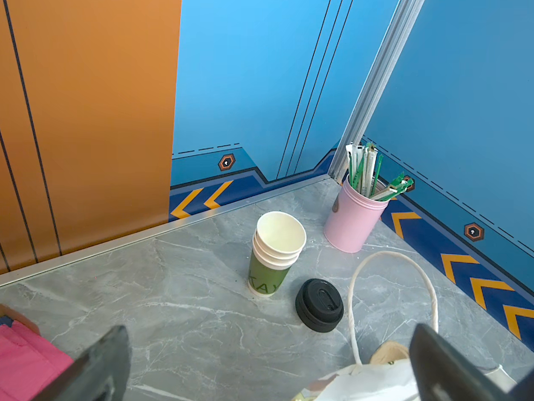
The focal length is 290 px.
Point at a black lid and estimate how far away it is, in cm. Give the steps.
Position in the image: (320, 307)
Edge pixels: (298, 293), (341, 317)
Span in pixels = √((341 − 298)² + (317 − 293)²) = 49 px
Physical span ≈ 8.7 cm
Depth = focal length × physical span ÷ span in pixels = 290 × 8.7 ÷ 49 = 51.5 cm
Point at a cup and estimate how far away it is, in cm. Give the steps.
Position in the image: (280, 238)
Edge pixels: (263, 296), (286, 213)
Span in pixels = √((286 − 263)² + (296 − 213)²) = 86 px
Physical span ≈ 15.3 cm
Depth = focal length × physical span ÷ span in pixels = 290 × 15.3 ÷ 86 = 51.6 cm
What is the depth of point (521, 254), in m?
0.67
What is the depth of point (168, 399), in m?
0.40
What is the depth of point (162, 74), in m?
0.47
